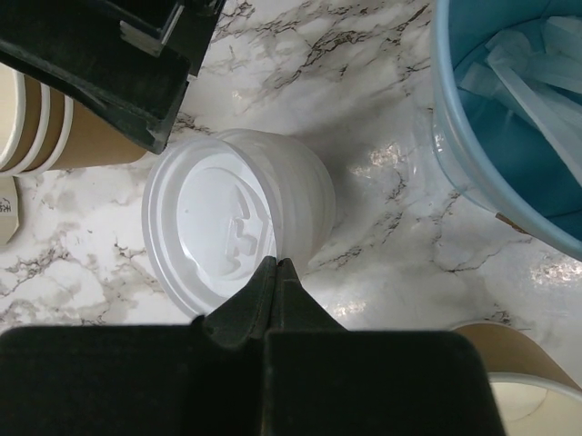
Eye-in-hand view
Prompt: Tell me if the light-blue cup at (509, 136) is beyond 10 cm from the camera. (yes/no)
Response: Yes.

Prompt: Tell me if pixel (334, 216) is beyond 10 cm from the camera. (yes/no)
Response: Yes.

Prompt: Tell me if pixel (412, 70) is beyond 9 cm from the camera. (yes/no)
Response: Yes.

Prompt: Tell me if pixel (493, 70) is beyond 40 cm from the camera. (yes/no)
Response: No.

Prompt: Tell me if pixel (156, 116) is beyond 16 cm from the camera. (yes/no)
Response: No.

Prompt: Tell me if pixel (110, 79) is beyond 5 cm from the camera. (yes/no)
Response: Yes.

